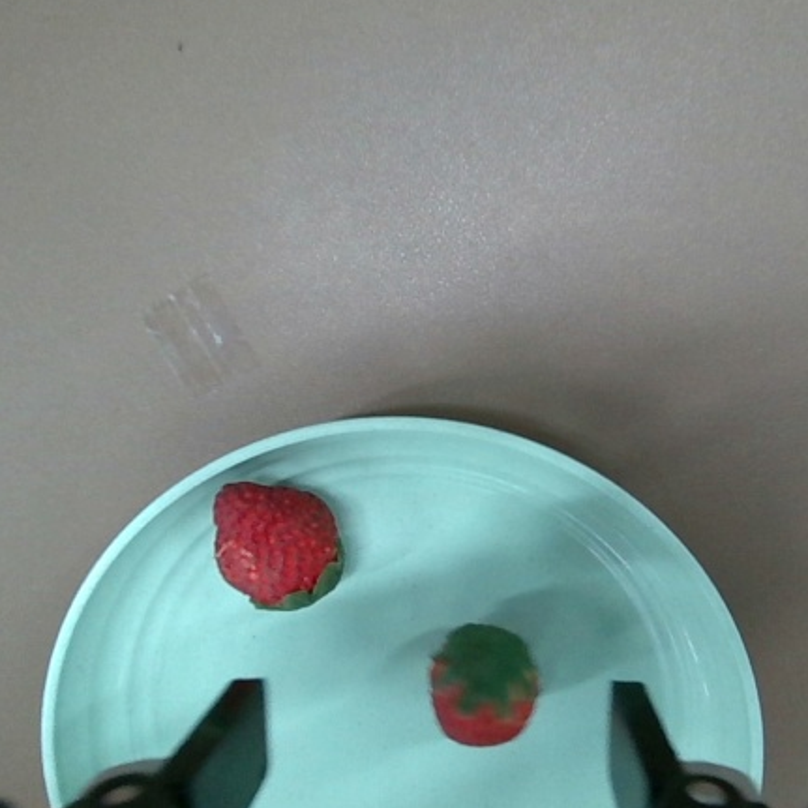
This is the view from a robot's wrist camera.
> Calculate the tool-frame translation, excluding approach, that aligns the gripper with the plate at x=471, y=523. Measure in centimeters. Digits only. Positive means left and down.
(-0.7, -3.3)
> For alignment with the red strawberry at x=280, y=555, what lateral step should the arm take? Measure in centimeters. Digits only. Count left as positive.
4.1
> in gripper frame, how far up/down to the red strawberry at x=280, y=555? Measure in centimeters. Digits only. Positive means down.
-3.0
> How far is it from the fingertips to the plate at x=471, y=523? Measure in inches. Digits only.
2.2
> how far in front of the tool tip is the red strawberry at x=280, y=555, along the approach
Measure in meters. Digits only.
0.020
